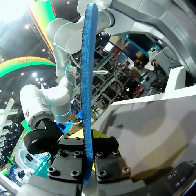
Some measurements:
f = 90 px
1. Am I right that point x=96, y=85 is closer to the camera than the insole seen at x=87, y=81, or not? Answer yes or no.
No.
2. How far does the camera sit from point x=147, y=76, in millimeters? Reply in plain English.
Point x=147, y=76 is at a depth of 2441 mm.
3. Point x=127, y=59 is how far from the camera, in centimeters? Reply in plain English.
Looking through the camera, point x=127, y=59 is about 424.2 cm away.
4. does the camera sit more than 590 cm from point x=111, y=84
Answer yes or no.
No.
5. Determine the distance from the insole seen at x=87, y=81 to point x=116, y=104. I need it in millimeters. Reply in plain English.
The vector from the insole seen at x=87, y=81 to point x=116, y=104 has a length of 706 mm.
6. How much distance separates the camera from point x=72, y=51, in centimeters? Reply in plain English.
Along the camera's viewing axis, point x=72, y=51 is 29.3 cm out.
